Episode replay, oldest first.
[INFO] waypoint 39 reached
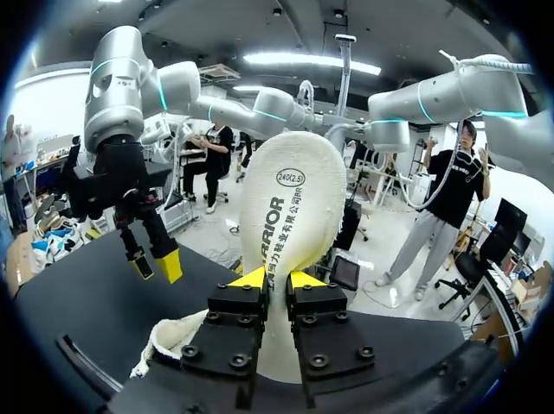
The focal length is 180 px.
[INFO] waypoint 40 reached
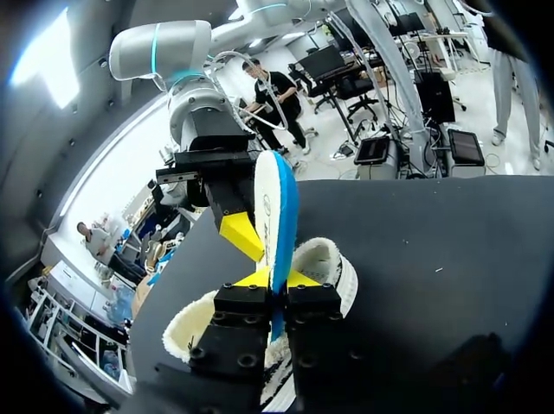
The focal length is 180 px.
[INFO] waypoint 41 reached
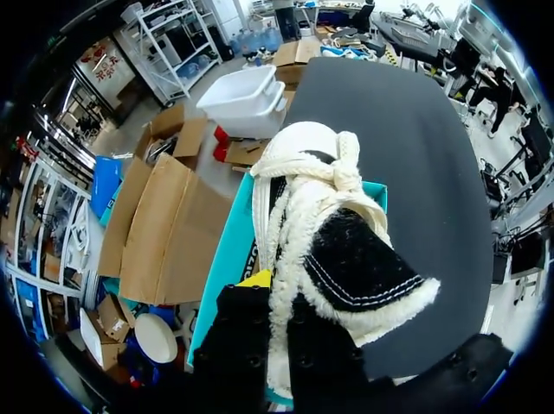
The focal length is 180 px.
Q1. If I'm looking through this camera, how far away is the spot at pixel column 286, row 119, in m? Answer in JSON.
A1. {"answer_m": 0.524}

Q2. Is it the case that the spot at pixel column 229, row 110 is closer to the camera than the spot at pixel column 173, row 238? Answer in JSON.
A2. {"answer": false}

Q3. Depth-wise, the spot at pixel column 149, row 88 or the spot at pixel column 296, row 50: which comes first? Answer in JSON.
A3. {"answer": "spot at pixel column 296, row 50"}

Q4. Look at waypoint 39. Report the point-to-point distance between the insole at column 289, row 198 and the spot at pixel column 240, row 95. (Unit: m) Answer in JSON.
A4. {"answer_m": 6.337}

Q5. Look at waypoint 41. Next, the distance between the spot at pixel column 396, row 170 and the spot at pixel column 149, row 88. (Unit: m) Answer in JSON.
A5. {"answer_m": 3.463}

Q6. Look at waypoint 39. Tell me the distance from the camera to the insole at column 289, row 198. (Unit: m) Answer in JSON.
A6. {"answer_m": 0.107}

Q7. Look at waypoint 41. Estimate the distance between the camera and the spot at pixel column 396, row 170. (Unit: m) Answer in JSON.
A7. {"answer_m": 0.382}

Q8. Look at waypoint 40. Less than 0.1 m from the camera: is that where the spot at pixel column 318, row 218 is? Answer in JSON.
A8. {"answer": false}

